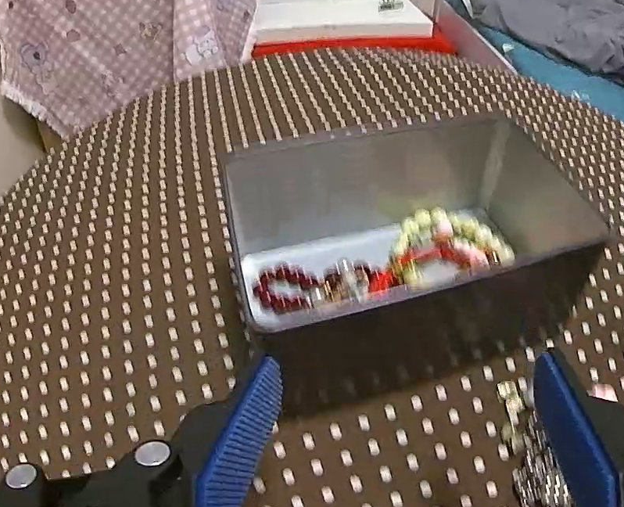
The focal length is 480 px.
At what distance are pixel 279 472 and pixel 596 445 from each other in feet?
0.43

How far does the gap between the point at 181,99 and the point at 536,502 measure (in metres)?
0.37

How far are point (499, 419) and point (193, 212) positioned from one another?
19.9 cm

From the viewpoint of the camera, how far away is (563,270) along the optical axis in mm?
164

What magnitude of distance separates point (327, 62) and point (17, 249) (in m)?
0.30

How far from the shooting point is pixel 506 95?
0.37 meters

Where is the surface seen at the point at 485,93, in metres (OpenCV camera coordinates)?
(0.142, -0.134, 0.368)

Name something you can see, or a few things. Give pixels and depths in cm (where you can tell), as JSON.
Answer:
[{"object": "pale green bead bracelet", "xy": [452, 242]}, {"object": "grey metal box", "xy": [554, 191], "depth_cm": 19.5}, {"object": "brown dotted cloth", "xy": [92, 300], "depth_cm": 23.5}, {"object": "dark red bead bracelet", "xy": [284, 289]}]

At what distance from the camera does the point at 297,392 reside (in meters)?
0.17

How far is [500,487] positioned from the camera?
16.0 centimetres

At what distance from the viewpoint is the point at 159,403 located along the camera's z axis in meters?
0.20

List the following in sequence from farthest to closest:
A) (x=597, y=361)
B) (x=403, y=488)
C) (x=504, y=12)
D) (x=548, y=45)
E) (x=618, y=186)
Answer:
(x=504, y=12)
(x=548, y=45)
(x=618, y=186)
(x=597, y=361)
(x=403, y=488)

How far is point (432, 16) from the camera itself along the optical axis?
1605mm

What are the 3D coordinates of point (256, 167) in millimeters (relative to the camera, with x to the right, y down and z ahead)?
(-25, -37, 209)

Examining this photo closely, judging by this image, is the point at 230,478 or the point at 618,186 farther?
the point at 618,186

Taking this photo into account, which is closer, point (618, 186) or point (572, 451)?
point (572, 451)

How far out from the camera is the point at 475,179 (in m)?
0.25

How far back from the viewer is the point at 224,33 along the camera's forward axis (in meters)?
1.17
